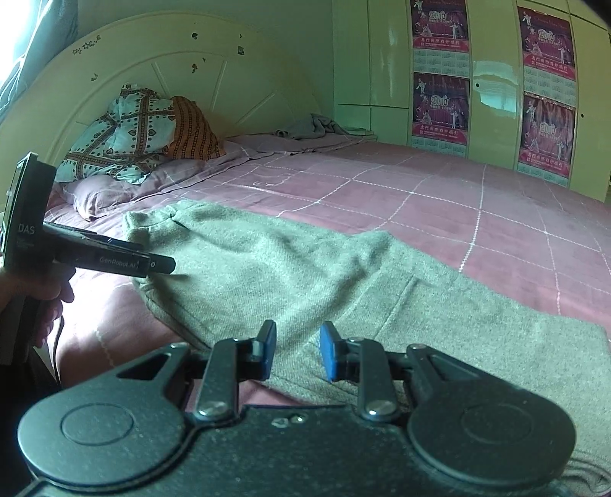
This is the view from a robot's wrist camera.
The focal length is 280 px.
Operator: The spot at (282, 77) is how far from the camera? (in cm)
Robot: About 136.4 centimetres
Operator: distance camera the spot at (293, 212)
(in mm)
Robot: About 493 millimetres
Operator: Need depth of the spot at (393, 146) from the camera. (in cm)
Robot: About 126.3 centimetres
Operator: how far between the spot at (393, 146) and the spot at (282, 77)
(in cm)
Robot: About 73.3 centimetres
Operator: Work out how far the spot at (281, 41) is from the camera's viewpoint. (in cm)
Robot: About 125.3 centimetres
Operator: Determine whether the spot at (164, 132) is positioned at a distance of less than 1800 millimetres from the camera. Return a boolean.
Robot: True
